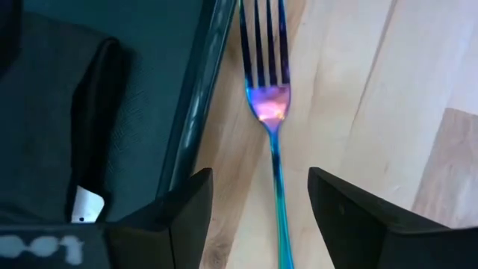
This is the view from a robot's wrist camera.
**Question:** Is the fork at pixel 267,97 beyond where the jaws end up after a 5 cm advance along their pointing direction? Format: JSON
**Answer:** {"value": false}

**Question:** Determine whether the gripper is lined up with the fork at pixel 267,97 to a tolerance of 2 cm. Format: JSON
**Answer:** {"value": false}

